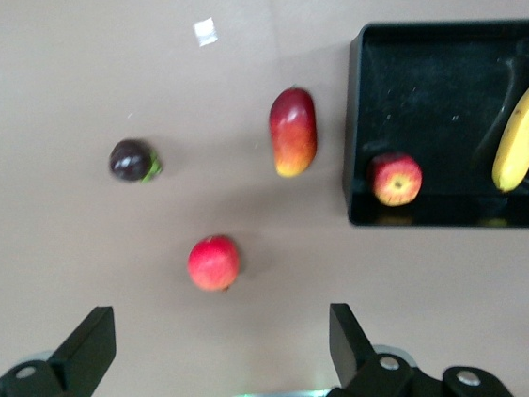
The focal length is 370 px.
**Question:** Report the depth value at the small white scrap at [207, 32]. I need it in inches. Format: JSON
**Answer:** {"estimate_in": 19.3}

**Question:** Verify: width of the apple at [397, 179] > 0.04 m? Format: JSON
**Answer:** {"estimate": true}

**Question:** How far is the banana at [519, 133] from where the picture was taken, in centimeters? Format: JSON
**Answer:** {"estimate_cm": 45.8}

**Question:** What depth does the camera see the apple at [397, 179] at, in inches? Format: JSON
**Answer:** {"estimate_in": 18.5}

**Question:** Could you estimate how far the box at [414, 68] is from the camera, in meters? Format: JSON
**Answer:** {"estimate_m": 0.489}

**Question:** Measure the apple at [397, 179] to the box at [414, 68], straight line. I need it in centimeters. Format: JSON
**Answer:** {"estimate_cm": 15.4}

